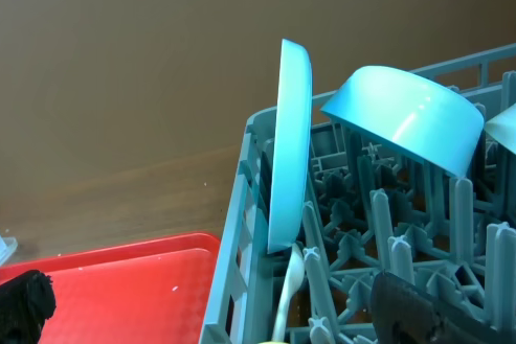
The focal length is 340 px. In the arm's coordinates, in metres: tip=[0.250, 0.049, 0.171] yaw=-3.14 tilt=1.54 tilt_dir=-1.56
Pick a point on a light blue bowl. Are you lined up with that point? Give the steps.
Light blue bowl: pixel (418, 118)
Spot straight below the gripper: below the image
Gap right in the image ≈ 0.128 m
Gap up in the image ≈ 0.140 m
Image right, in the arm's axes = (cos(yaw), sin(yaw)) = (cos(-3.14), sin(-3.14)) = (-1.000, -0.002)
Image up, in the arm's axes = (-sin(yaw), cos(yaw)) = (0.002, -1.000)
Move = gap right · image right + gap up · image up = 0.128 · (-1.000, -0.002) + 0.140 · (0.002, -1.000) = (-0.128, -0.140) m
Target = tip + move = (0.250, 0.049) + (-0.128, -0.140) = (0.122, -0.091) m
Distance to move = √((-0.128)² + (-0.140)²) = 0.190 m
Lined up (within 0.02 m)? 0.190 ≥ 0.02, so no
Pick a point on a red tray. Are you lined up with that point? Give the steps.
Red tray: pixel (132, 289)
Spot straight below the gripper: below the image
Gap right in the image ≈ -0.157 m
Gap up in the image ≈ 0.211 m
Image right, in the arm's axes = (cos(yaw), sin(yaw)) = (cos(-3.14), sin(-3.14)) = (-1.000, -0.002)
Image up, in the arm's axes = (-sin(yaw), cos(yaw)) = (0.002, -1.000)
Move = gap right · image right + gap up · image up = -0.157 · (-1.000, -0.002) + 0.211 · (0.002, -1.000) = (0.157, -0.211) m
Target = tip + move = (0.250, 0.049) + (0.157, -0.211) = (0.407, -0.162) m
Distance to move = √(0.157² + (-0.211)²) = 0.263 m
Lined up (within 0.02 m)? 0.263 ≥ 0.02, so no
